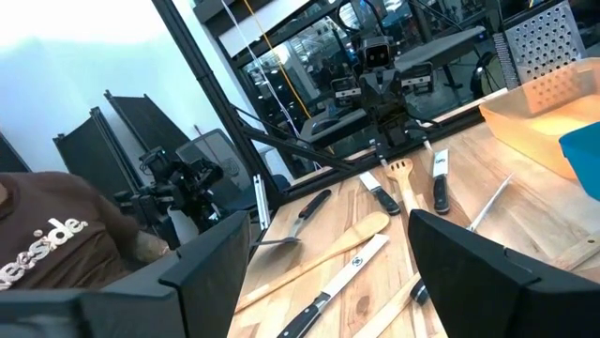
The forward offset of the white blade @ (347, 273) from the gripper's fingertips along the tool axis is 9.6 inches.
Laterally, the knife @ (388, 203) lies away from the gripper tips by 5.2 inches to the right.
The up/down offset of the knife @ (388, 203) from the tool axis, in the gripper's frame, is 7.4 inches down.
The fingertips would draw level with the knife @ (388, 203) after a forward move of 15.0 inches.
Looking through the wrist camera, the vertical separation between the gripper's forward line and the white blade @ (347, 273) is 8.8 inches down.
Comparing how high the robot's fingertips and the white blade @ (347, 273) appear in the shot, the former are higher.
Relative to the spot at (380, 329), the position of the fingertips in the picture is higher.
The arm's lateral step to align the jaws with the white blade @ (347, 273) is 1.8 inches to the right.
